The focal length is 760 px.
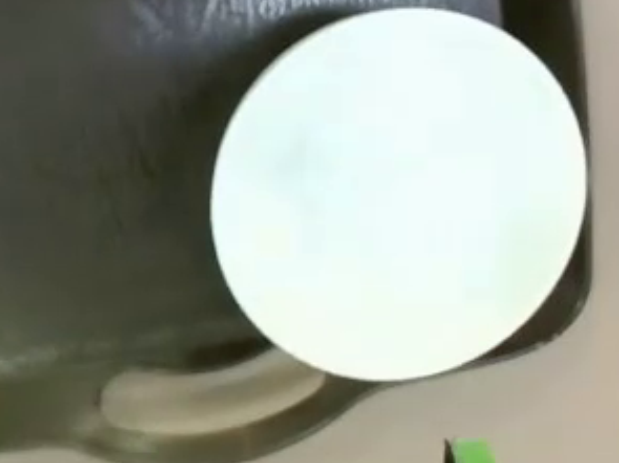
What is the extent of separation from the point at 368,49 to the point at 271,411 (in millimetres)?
157

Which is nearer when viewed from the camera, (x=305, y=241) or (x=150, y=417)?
(x=305, y=241)

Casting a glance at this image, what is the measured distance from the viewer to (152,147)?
25.2cm

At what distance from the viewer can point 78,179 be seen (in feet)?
0.82

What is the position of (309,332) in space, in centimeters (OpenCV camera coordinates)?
(0.0, 2.8, 20.9)

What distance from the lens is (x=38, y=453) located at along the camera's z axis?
28.2cm

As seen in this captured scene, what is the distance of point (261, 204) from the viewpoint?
19.4 centimetres

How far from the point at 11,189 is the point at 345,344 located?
0.12 metres

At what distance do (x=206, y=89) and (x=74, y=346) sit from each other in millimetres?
107

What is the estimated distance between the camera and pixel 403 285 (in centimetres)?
21.3

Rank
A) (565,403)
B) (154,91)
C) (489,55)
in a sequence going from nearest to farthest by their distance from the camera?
(489,55) → (154,91) → (565,403)

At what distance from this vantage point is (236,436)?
0.927 ft

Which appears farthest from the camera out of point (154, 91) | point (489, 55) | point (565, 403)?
point (565, 403)

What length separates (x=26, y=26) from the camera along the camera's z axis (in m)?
0.23

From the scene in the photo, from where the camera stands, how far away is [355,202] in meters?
0.20

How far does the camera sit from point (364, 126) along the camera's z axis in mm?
192

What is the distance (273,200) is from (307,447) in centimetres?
15.5

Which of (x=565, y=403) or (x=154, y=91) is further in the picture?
(x=565, y=403)

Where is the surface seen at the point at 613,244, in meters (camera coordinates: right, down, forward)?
(0.131, 0.006, 0.311)

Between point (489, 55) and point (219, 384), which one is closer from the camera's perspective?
point (489, 55)

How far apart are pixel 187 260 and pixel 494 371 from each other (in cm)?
14.6

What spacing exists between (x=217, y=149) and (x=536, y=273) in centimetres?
11.4

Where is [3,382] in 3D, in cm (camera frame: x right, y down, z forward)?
(-11.5, 5.8, 26.9)
